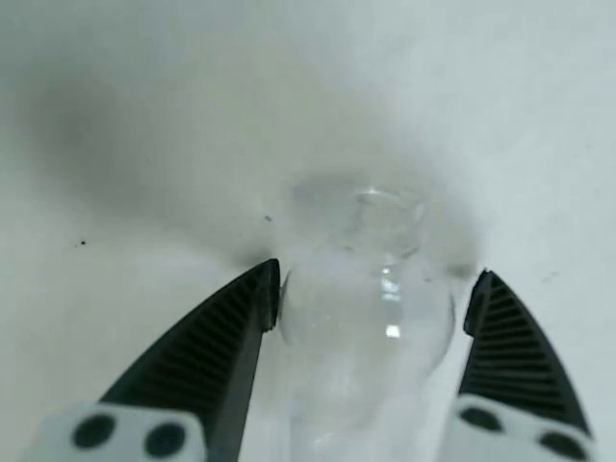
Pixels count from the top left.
[INFO] sensor-to-pixel column 388, row 199 distance: 0.127 m
[INFO] depth reading for pixel column 175, row 108: 0.117 m
[INFO] nearer item, pixel column 182, row 383 vs pixel column 563, row 291: pixel column 182, row 383
[INFO] pixel column 398, row 208 distance from lens: 0.128 m
[INFO] pixel column 120, row 266 depth: 0.141 m
[INFO] pixel column 379, row 149 camera depth: 0.120 m
